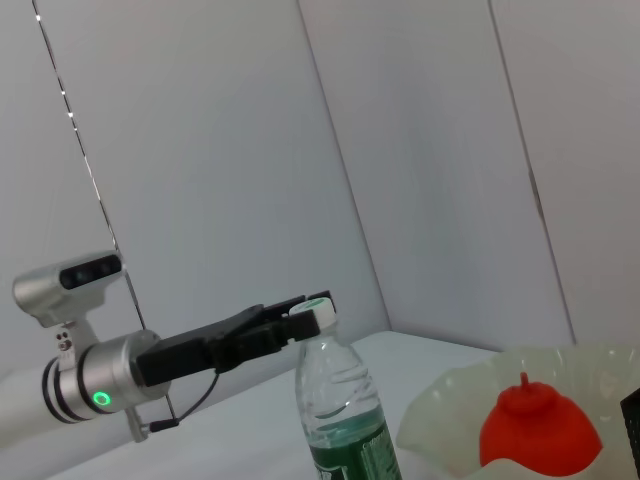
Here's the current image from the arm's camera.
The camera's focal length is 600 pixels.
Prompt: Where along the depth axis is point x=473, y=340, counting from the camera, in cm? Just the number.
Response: 79.5

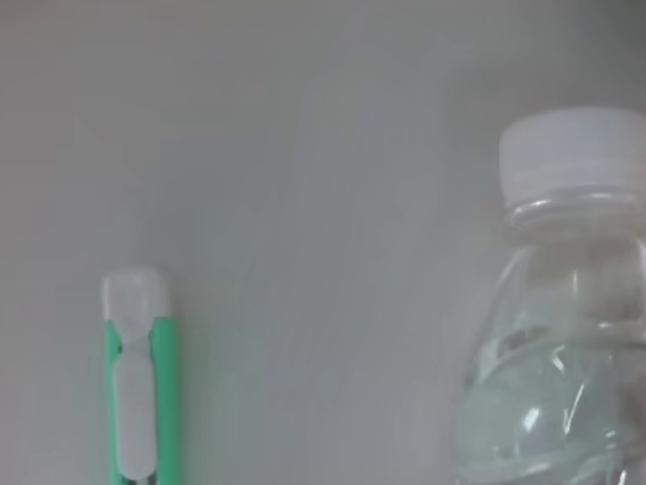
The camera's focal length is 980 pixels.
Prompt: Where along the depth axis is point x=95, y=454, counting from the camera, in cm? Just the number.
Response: 23.1

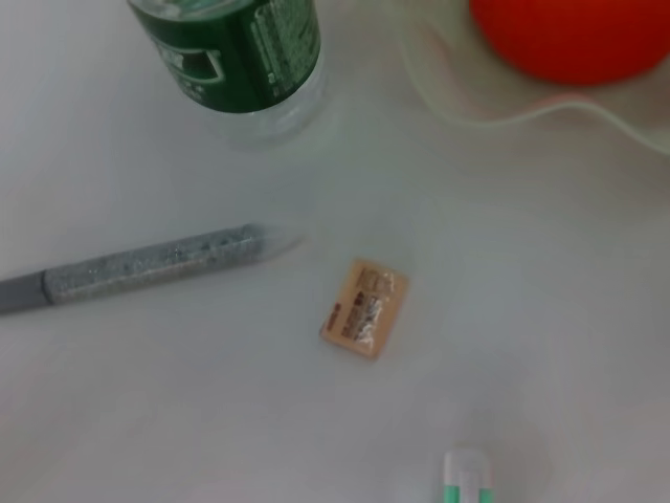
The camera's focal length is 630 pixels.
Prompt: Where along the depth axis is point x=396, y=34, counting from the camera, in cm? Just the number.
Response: 27.4

